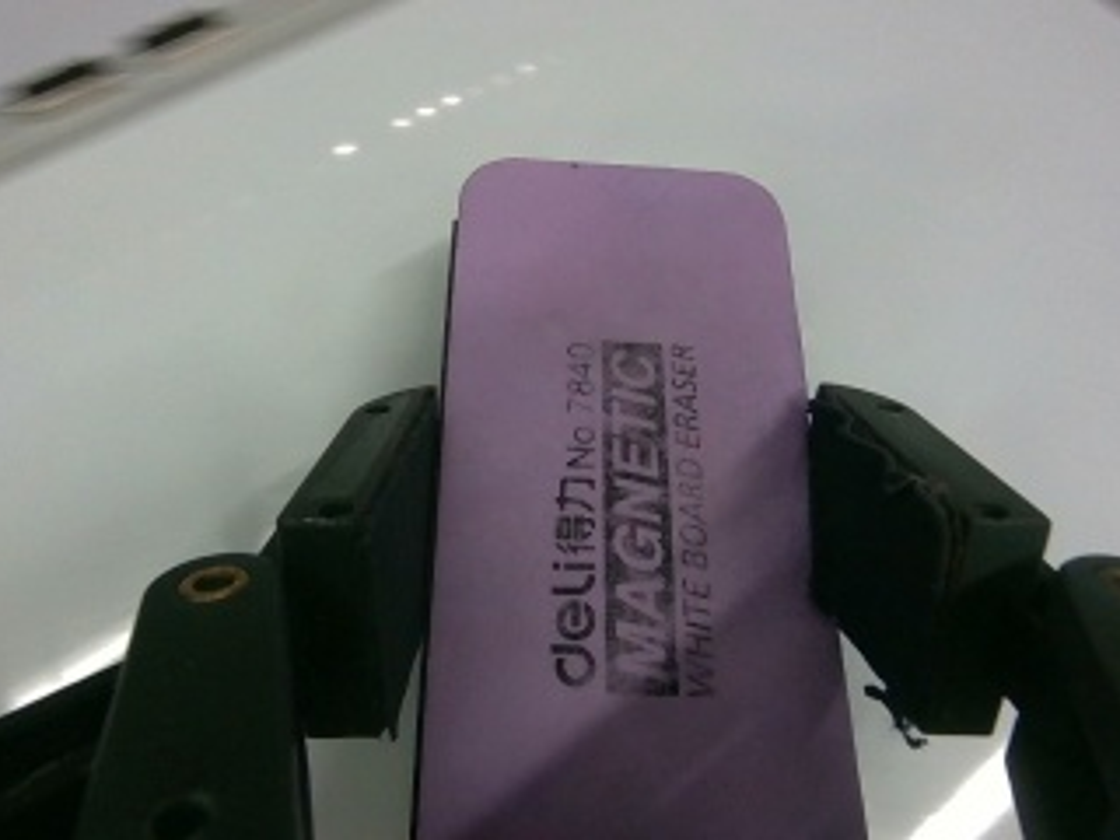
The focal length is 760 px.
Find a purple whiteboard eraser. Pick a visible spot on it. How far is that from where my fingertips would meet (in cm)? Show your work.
Where the fingertips would meet: at (618, 471), depth ≈ 11.4 cm
Purple whiteboard eraser: at (638, 691), depth ≈ 7.9 cm
Ahead = object depth - fingertip depth = 7.9 - 11.4 = -3.5 cm
Right of the fingertips ≈ -0.1 cm
Down from the fingertips ≈ 2.1 cm
Total distance = √(ahead² + right² + down²) = √((-3.5)² + (-0.1)² + 2.1²) = 4.1 cm
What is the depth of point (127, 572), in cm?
12.0
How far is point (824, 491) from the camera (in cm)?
8.8
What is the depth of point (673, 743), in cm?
7.7
